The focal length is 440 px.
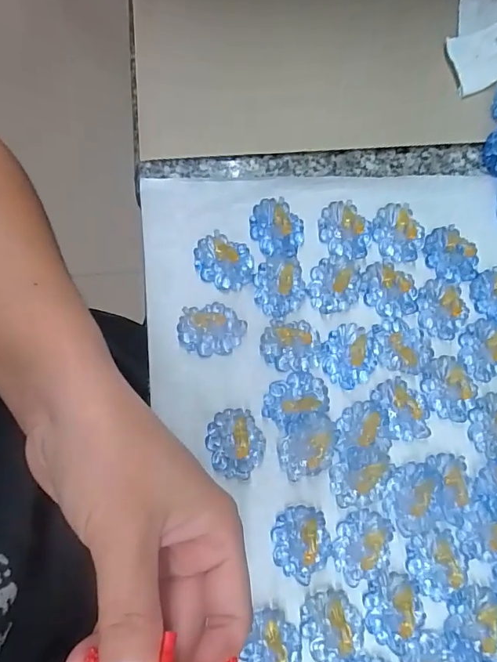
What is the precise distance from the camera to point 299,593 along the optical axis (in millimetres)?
215

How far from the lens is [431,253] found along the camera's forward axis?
269 mm

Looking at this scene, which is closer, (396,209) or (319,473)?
(319,473)

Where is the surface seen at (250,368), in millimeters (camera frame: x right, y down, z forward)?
(2, 23, 253)

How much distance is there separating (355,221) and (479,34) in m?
0.164

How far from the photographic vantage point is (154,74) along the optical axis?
0.512 m

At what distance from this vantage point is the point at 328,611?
0.679ft

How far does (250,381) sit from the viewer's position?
25.1 cm

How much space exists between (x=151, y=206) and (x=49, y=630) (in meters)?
0.262

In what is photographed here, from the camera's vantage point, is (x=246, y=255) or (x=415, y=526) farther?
(x=246, y=255)

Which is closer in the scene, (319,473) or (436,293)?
(319,473)

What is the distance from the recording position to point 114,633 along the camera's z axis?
12.8 cm

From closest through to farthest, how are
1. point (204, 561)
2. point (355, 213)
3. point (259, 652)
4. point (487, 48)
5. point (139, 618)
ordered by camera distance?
point (139, 618) < point (204, 561) < point (259, 652) < point (355, 213) < point (487, 48)

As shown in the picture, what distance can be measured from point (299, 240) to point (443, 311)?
0.097m

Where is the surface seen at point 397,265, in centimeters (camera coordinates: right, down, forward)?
(9.3, -4.0, 26.8)

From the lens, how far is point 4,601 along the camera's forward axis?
21.0 cm

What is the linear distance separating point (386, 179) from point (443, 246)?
55 millimetres

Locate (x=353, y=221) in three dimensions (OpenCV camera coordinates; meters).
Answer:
(0.066, -0.066, 0.272)

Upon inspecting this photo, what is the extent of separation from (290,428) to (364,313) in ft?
0.272

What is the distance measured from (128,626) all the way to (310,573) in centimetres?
11.8

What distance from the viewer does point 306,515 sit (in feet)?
0.724

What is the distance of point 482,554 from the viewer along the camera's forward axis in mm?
213

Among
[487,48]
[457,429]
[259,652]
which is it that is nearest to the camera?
[259,652]
